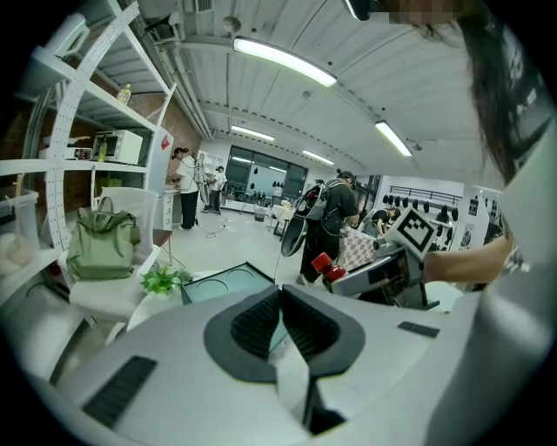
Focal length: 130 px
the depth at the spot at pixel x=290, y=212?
107.4 inches.
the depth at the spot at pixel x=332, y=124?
94.7 inches.
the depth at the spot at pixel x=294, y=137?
125.6 inches.
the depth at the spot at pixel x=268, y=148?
163.4 inches.
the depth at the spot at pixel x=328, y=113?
82.3 inches.
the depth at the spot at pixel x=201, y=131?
125.1 inches.
